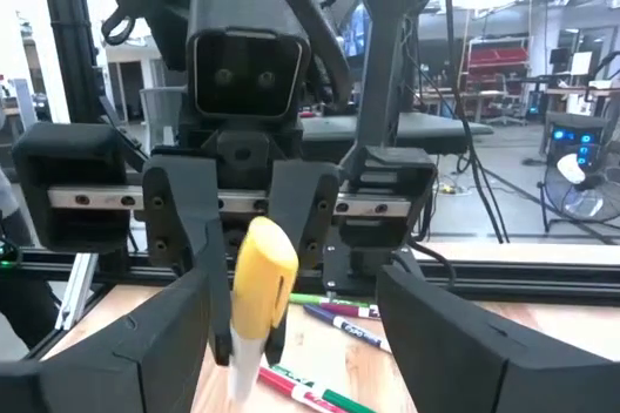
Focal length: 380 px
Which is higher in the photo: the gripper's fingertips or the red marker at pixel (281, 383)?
The gripper's fingertips.
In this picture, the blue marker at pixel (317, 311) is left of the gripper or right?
Right.
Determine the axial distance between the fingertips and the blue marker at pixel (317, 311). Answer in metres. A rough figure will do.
0.29m.
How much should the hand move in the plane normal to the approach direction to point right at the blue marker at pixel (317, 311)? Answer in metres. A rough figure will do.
0.06m to the right and 0.21m down.
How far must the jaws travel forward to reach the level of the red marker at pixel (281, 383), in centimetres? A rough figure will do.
17cm.
